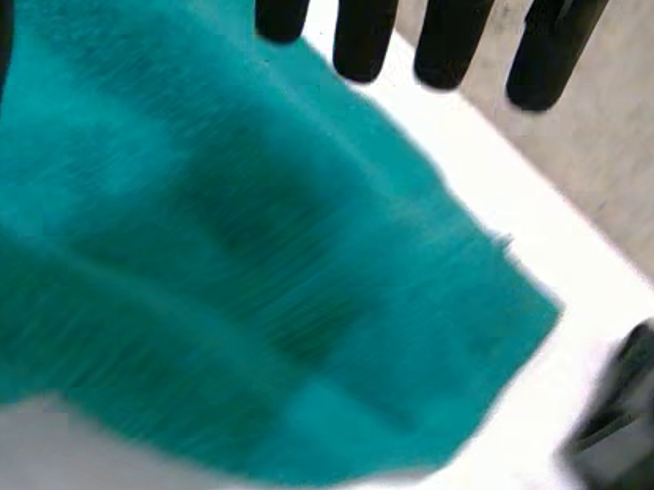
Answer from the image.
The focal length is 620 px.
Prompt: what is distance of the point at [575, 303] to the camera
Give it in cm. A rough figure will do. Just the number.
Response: 43

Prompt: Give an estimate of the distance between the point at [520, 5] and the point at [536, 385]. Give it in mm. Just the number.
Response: 380

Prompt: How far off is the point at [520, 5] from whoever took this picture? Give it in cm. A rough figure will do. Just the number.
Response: 57

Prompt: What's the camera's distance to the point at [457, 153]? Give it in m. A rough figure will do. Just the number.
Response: 0.49

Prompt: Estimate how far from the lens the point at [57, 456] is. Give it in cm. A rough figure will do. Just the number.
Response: 15

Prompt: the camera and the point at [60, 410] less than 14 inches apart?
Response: Yes.

